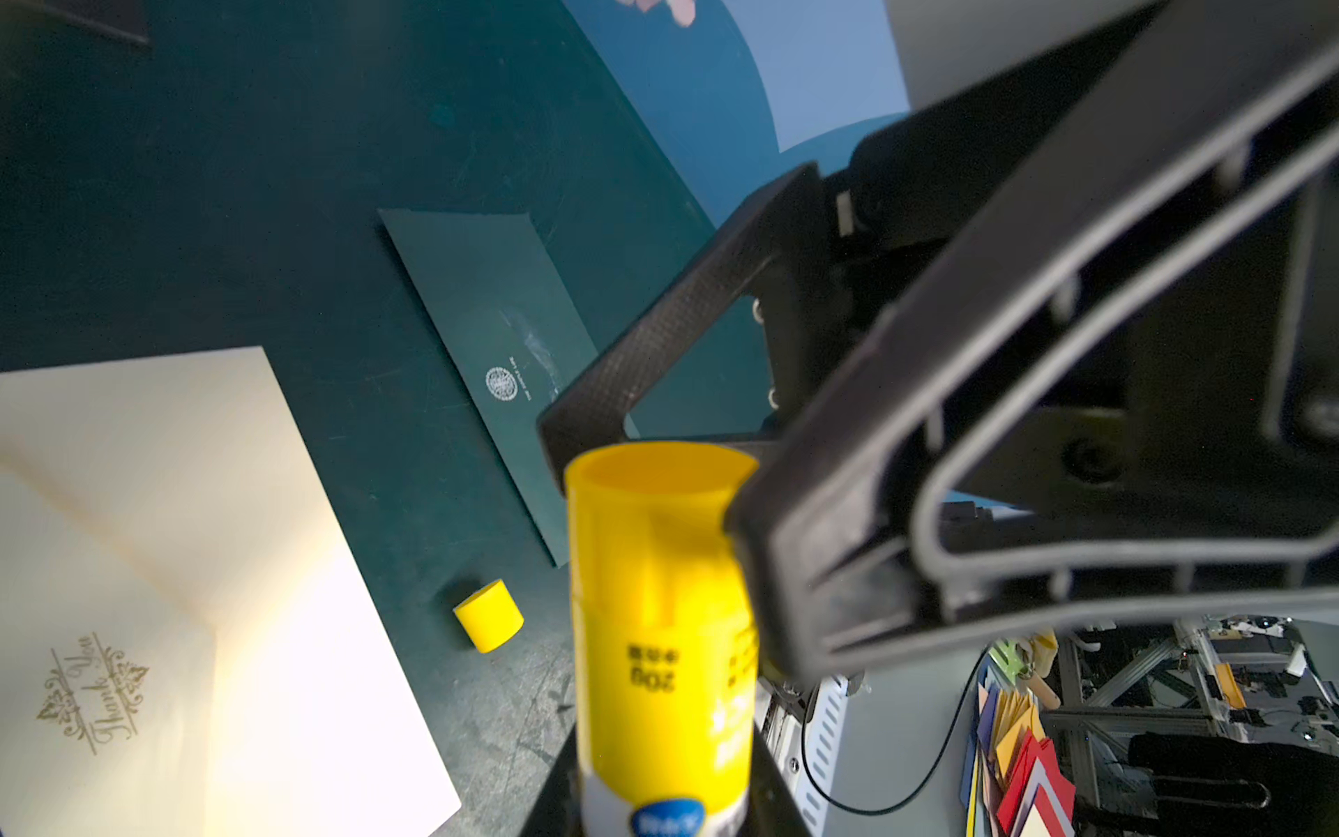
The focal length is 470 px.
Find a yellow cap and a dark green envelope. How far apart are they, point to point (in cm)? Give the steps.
Yellow cap: at (489, 614), depth ≈ 22.9 cm
Dark green envelope: at (501, 327), depth ≈ 29.8 cm
Gap across the image ≈ 14.8 cm
Depth gap = 29.8 - 22.9 = 6.9 cm
Distance = sqrt(gap across the image^2 + depth gap^2) = sqrt(14.8^2 + 6.9^2) = 16.3 cm
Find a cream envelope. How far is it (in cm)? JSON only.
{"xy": [182, 543], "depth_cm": 18.0}
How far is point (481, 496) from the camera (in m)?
0.260
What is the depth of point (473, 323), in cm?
28.6
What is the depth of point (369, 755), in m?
0.198
